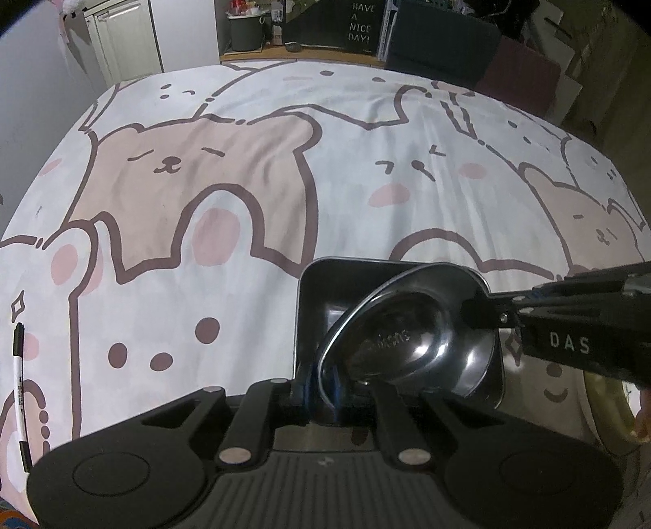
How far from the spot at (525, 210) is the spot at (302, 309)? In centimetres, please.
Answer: 32.1 cm
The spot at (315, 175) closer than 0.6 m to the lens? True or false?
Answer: true
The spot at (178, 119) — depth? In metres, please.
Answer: 0.331 m
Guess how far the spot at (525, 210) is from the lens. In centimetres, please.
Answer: 31.5 cm
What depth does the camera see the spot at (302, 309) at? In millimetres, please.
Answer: 186 mm
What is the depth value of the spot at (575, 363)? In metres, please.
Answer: 0.088 m
